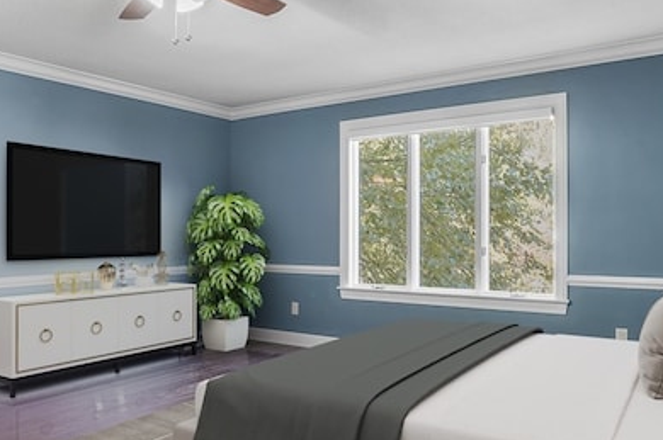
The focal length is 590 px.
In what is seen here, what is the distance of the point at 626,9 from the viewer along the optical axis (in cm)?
377

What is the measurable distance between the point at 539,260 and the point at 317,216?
7.02 ft

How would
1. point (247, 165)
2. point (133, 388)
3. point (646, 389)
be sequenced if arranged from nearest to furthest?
1. point (646, 389)
2. point (133, 388)
3. point (247, 165)

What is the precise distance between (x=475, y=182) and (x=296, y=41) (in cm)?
200

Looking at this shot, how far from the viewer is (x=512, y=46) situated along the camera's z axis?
4.47 m

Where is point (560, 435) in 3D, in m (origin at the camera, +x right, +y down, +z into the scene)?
(0.69, 0.65, 1.83)

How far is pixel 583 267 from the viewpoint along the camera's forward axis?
4.67 m

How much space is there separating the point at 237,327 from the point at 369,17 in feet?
10.9

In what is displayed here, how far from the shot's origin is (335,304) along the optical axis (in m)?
5.81

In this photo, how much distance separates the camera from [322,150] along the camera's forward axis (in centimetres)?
593

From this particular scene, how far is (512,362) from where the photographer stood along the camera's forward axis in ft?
9.05

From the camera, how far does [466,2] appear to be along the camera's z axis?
359 centimetres

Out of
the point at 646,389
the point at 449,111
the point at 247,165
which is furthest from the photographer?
the point at 247,165

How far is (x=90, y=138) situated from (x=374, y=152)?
260 cm

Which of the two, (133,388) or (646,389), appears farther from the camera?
(133,388)

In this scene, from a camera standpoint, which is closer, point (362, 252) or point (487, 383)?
point (487, 383)

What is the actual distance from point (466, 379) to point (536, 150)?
2.98m

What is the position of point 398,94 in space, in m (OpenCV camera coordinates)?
(0.60, -1.15, 5.51)

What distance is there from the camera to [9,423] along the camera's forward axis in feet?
11.3

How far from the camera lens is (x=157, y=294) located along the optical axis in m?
5.13

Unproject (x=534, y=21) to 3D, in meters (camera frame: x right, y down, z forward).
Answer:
(1.29, -1.27, 3.94)

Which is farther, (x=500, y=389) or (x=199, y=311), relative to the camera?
(x=199, y=311)

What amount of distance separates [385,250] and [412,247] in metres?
0.29
